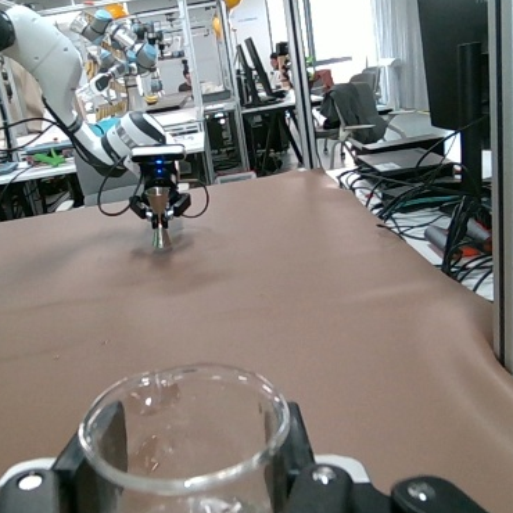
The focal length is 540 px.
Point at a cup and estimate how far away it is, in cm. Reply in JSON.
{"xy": [147, 458], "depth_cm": 15.2}
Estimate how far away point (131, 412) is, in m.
0.151
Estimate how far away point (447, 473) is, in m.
0.442
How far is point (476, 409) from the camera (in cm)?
50.8
